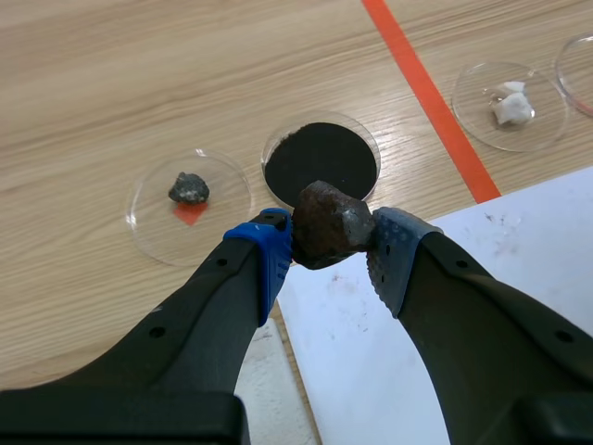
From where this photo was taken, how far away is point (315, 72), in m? About 0.318 m.
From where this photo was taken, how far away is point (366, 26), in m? About 0.337 m.
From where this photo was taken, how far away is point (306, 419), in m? About 0.206 m.
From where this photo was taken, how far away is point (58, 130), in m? About 0.304 m.
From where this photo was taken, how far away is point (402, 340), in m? About 0.232 m.
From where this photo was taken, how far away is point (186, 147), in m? About 0.293 m.
